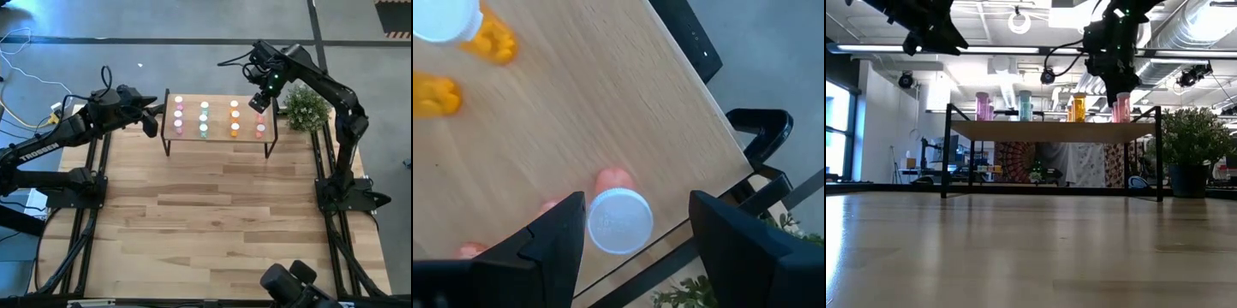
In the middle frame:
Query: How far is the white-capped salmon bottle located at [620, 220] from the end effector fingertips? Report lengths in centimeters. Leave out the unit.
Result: 4.2
